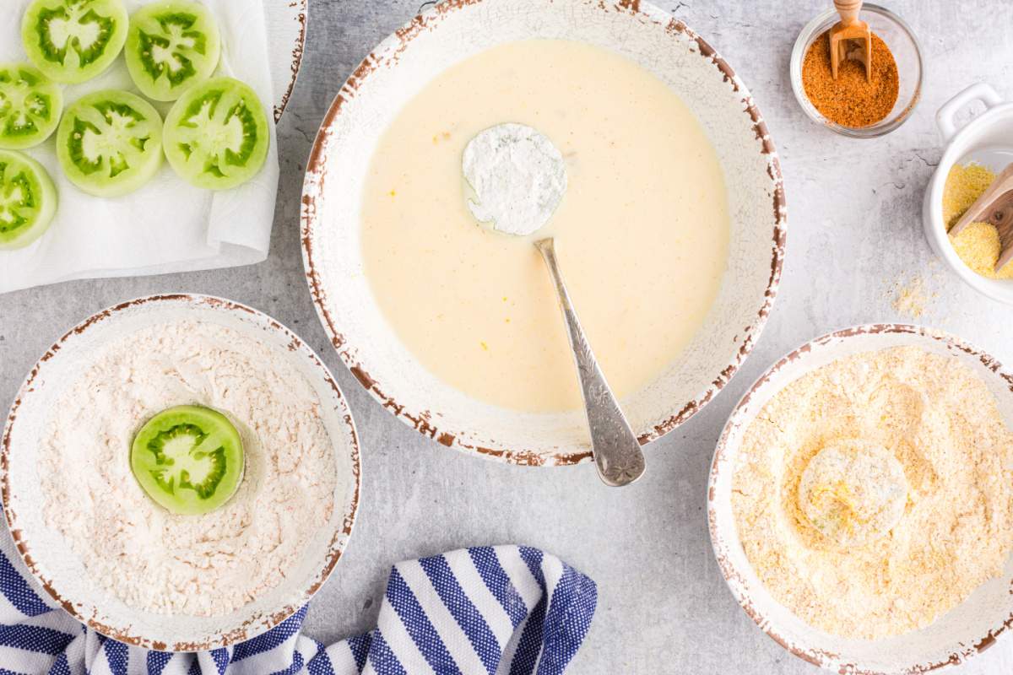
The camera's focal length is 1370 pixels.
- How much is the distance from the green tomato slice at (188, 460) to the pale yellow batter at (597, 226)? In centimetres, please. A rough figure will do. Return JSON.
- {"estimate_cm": 27}
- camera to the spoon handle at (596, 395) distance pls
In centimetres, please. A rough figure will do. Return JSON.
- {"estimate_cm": 75}
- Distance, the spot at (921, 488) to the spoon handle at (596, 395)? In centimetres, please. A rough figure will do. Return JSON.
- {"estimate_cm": 21}
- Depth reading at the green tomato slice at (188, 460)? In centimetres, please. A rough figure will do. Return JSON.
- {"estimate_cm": 78}
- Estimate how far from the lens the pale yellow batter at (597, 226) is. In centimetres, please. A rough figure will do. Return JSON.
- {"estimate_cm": 78}
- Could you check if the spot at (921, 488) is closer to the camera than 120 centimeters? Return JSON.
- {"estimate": true}
